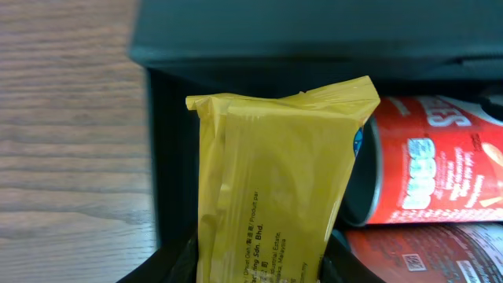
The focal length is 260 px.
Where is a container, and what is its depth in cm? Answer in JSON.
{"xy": [427, 179], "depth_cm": 10.6}
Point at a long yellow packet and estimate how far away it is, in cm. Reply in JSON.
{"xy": [278, 149], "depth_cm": 6.8}
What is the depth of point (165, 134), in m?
0.117
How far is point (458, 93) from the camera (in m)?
0.131
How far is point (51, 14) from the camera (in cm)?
16.6
